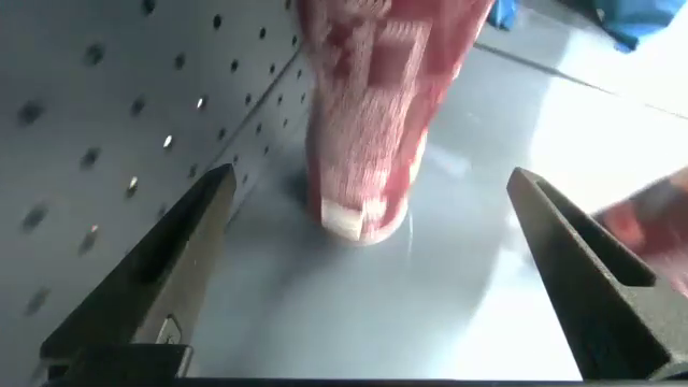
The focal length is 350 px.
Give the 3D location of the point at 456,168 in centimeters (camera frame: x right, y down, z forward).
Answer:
(7.9, -2.2, 24.7)

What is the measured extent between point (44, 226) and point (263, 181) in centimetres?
13.4

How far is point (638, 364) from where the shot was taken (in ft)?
0.228

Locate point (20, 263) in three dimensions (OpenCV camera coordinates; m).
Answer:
(-0.100, 0.020, 0.107)

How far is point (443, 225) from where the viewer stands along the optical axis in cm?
22.7

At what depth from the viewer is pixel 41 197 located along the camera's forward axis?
0.104 meters

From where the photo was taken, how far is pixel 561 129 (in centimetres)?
26.4

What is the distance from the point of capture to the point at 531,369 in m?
0.192

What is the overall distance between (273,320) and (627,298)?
16.6cm

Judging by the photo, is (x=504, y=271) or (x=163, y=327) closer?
(x=163, y=327)

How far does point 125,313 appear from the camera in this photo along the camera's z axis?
0.222ft

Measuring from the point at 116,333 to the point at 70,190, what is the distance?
0.238 feet

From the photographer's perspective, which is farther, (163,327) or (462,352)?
(462,352)

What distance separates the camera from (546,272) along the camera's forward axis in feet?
0.329

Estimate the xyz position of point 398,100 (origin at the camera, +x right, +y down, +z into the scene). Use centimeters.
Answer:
(1.6, -2.9, 10.4)

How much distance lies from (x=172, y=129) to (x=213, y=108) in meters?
0.025

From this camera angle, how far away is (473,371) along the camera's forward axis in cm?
19.0

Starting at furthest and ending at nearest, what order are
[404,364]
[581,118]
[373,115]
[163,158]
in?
[581,118] > [404,364] > [163,158] > [373,115]

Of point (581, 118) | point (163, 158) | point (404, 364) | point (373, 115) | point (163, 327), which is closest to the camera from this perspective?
point (163, 327)

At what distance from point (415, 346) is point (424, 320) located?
0.049ft

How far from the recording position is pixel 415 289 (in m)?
0.208

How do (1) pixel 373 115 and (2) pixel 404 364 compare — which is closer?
(1) pixel 373 115

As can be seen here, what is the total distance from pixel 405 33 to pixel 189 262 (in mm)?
78
